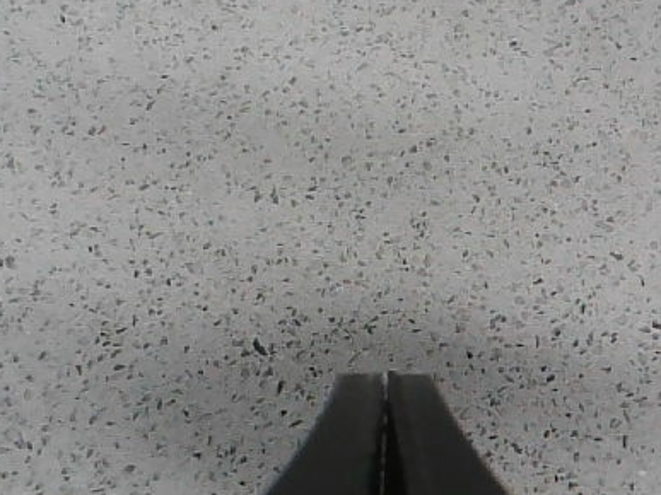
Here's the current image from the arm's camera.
Tell me how far into the scene the point at (340,272) sits, measured from the camera. Tell me briefly. -> 26 cm.
How far are the point at (651,430) and the point at (294,168) from each other? Tell me briefly. -> 14 cm
So how far away from us is the point at (651,430) in this picture? Tell me briefly. -> I'd estimate 23 cm.
i need the depth for the point at (518,244)
Tell me briefly. -> The camera is 26 cm from the point at (518,244).
How far is the point at (518,244) from the point at (79,174)? Tell me briefly. -> It comes to 14 cm.
